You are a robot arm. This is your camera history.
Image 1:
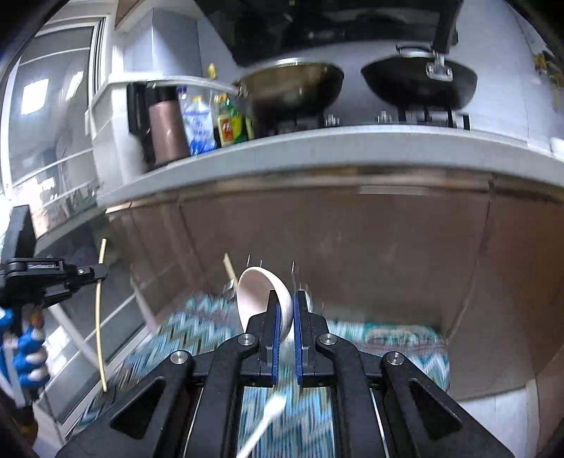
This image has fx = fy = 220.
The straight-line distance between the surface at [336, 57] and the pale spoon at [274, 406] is 101 cm.
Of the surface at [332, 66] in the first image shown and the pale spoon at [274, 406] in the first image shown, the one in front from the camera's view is the pale spoon at [274, 406] in the first image shown.
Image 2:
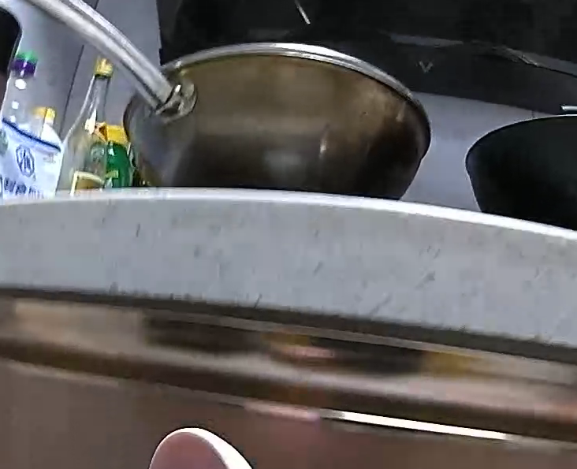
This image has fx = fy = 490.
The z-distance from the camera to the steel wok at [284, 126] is 42 cm.
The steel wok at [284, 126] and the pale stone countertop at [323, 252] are 26 cm apart.
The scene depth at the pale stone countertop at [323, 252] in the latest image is 18 cm.
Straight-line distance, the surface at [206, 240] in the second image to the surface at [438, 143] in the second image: 67 cm.
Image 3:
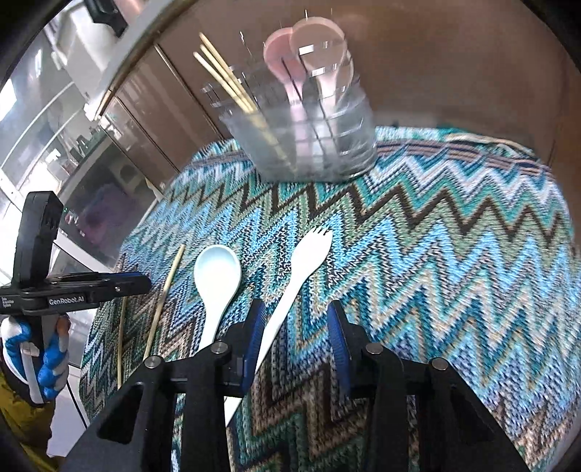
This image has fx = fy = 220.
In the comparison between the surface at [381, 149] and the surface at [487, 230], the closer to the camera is the surface at [487, 230].
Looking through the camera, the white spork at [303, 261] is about 17 cm away.
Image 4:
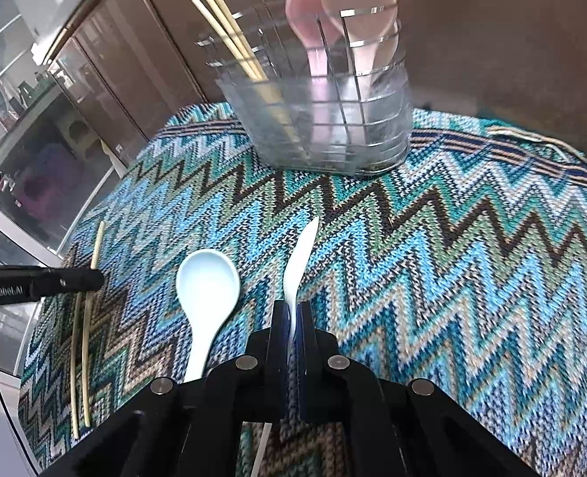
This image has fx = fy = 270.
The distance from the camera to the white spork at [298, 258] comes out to 13 cm.
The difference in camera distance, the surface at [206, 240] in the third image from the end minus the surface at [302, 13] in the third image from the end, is -56 cm.
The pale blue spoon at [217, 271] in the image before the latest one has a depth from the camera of 19 cm.
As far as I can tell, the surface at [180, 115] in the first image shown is 47 cm from the camera.
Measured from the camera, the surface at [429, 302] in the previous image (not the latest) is 12 cm away.
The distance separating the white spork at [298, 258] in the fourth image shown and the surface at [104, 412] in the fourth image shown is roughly 22 cm.
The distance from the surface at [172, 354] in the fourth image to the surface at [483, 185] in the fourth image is 27 cm.
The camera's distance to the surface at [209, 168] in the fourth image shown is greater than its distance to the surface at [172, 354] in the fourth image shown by 10 cm.
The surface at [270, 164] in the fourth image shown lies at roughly 24 cm from the camera.
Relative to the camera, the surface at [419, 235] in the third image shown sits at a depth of 15 cm.
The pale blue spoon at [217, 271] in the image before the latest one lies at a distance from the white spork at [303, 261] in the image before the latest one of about 8 cm.
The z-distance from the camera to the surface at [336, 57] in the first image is 58 cm.
